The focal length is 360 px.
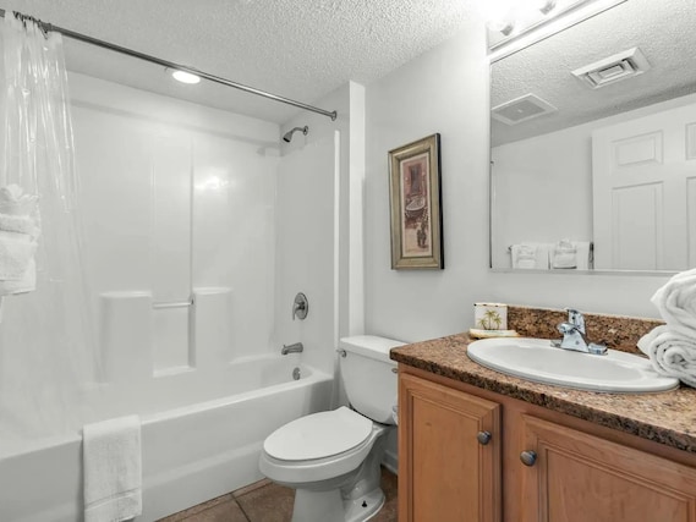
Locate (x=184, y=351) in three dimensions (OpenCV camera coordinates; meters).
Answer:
(-1.10, 0.61, 2.44)

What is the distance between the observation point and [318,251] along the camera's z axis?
2.28 metres

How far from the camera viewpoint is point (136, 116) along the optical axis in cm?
230

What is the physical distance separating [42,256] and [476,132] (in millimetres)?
1825

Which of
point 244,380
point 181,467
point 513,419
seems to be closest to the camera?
point 513,419

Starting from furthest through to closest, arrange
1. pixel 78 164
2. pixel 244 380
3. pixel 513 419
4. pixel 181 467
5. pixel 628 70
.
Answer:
pixel 244 380 > pixel 78 164 > pixel 181 467 > pixel 628 70 > pixel 513 419

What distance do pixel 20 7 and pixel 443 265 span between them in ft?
6.96

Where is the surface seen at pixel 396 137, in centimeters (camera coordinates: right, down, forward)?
(27, -68, 194)

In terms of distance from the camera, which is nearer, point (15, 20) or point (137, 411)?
point (15, 20)

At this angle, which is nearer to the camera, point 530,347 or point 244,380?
point 530,347

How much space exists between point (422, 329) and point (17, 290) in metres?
1.51

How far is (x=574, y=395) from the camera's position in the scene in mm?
745

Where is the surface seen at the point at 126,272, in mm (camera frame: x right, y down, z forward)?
(-1374, 68, 2277)

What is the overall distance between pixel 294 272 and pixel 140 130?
1325mm

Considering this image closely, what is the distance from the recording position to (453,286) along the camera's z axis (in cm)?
165

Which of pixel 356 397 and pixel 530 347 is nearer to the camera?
pixel 530 347

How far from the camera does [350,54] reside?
1.83m

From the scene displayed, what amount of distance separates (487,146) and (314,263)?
4.15 ft

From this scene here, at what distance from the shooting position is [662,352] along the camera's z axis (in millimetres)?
822

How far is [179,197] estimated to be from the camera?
2458 millimetres

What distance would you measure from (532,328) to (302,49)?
5.54 ft

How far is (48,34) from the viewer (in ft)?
4.52

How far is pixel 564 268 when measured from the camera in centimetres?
127
